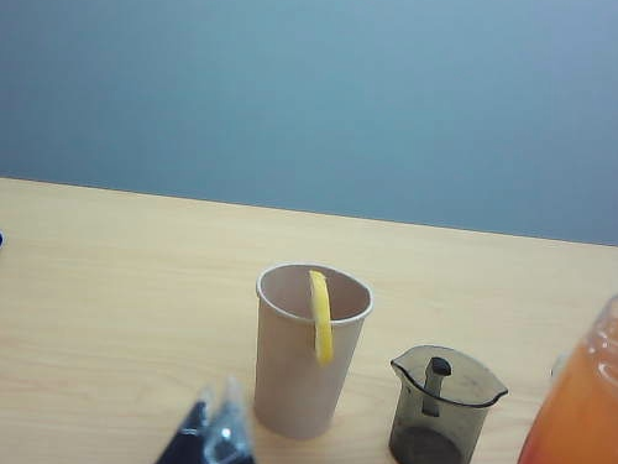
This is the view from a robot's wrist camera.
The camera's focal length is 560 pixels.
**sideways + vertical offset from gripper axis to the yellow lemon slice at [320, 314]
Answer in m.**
0.038 to the right, 0.126 down

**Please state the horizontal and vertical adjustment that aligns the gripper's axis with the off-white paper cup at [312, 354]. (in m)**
0.035 to the right, 0.166 down

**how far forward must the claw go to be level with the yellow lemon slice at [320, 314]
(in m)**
0.176

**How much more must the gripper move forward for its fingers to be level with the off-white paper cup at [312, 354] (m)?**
0.187

